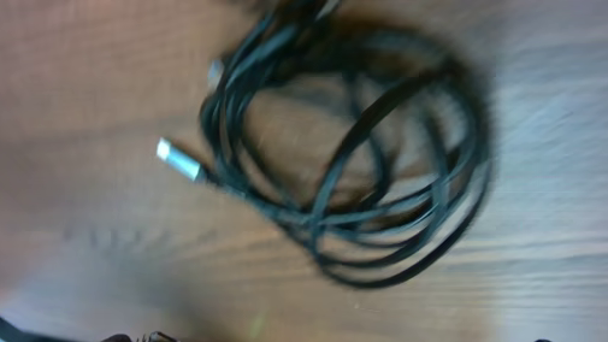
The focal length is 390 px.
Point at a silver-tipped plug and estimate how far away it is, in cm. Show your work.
Location: (171, 155)
Edge pixels: (157, 145), (202, 177)
Size in pixels = √((202 - 157)² + (177 - 145)²) = 55 px
Actual size ≈ 3.2 cm
Distance from the camera = focal length · actual size / size in pixels = 390 · 3.2 / 55 = 22.7 cm
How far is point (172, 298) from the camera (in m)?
0.388
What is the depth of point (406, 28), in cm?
14.5
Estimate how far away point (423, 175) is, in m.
0.189
